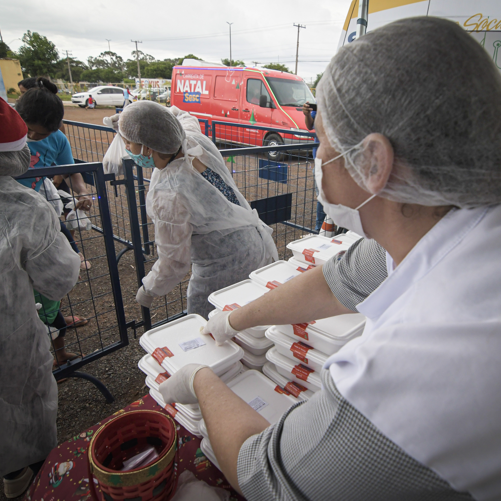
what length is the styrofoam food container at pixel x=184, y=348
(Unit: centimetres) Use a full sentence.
The estimate for the length of the styrofoam food container at pixel x=184, y=348 is 21.8 centimetres.
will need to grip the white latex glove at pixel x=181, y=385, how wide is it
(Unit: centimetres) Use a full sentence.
Width-wise, the white latex glove at pixel x=181, y=385 comes in at 9.0 centimetres.
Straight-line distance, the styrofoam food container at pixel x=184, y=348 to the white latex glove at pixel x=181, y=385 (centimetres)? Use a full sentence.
The straight-line distance between the styrofoam food container at pixel x=184, y=348 and the white latex glove at pixel x=181, y=385 is 15.8 centimetres.
